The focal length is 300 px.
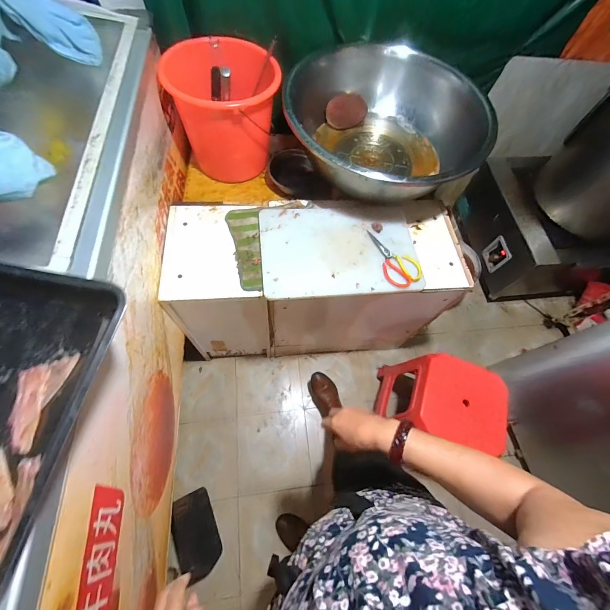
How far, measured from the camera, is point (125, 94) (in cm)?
74.6

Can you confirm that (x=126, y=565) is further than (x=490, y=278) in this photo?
No

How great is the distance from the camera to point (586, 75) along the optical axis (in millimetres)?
1352

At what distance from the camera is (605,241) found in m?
1.381

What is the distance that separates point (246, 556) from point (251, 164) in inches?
62.15

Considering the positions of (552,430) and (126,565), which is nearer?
(126,565)

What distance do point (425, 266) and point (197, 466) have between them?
1232mm

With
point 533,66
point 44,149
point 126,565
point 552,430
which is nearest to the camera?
point 126,565

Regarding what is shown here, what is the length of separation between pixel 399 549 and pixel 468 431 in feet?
2.876

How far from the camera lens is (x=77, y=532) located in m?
0.469

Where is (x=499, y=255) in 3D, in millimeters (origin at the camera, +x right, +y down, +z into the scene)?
(1037, -262, 1573)

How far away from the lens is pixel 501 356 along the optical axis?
1.583m

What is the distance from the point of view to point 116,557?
1.908 feet

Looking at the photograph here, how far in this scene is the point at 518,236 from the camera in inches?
57.08

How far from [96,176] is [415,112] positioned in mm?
1200

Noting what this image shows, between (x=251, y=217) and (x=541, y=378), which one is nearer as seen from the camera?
(x=251, y=217)

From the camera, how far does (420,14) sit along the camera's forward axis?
3.718 ft

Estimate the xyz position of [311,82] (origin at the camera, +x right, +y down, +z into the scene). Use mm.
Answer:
(23, -781, 1040)

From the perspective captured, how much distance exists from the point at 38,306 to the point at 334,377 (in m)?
1.222

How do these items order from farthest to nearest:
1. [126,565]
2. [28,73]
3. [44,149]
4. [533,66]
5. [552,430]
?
[533,66] > [552,430] > [44,149] > [28,73] > [126,565]

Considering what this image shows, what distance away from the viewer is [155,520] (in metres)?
0.765

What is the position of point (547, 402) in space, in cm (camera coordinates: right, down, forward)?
(98.4, 39.5, 119.9)

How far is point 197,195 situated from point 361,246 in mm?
696
